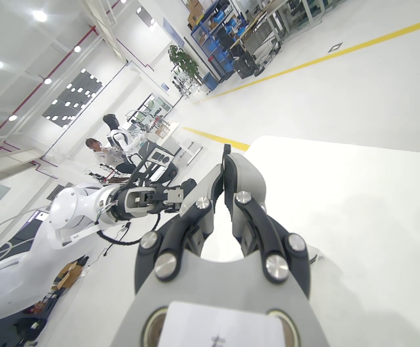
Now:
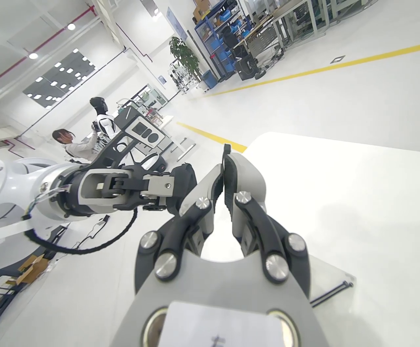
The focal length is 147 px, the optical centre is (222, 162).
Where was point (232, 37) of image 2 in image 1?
[228, 38]
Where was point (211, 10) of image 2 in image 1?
[204, 13]
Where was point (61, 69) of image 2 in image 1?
[73, 89]
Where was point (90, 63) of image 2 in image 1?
[97, 80]
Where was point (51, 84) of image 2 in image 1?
[65, 104]
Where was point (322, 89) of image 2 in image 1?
[321, 80]
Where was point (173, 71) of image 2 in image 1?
[174, 77]
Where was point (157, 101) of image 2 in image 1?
[162, 108]
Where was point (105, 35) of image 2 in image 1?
[108, 52]
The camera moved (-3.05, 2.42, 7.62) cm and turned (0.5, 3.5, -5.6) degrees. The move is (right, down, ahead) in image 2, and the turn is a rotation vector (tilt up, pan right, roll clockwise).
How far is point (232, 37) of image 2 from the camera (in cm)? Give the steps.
Same point in image 1: (228, 38)
Lens distortion: small
With the camera's turn undone = (228, 38) rotated by (-0.5, -3.5, 5.6) degrees = (231, 41)
Shift in y = 41 − 37 = 4 px, too small to triangulate
Depth by eye ≈ 378.9 cm
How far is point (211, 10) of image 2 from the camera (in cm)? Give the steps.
Same point in image 1: (204, 13)
Lens distortion: small
With the camera's turn undone = (204, 13) rotated by (-0.5, -3.5, 5.6) degrees = (210, 13)
Shift in y = 13 − 10 = 3 px, too small to triangulate
Depth by eye ≈ 404.7 cm
